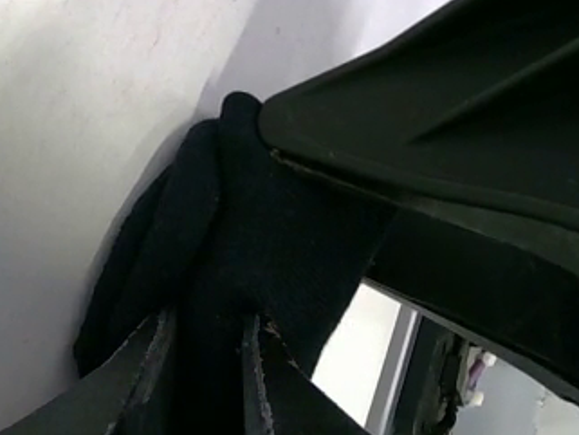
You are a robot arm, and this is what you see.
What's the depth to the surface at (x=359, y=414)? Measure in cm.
28.4 centimeters

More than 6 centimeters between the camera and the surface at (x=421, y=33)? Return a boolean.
true

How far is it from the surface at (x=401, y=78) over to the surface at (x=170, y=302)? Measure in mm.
66 millimeters

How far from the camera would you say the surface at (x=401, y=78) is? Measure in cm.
14.7 centimeters

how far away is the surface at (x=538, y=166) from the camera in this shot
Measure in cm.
12.6 centimeters

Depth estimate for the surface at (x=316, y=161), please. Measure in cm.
14.4 centimeters

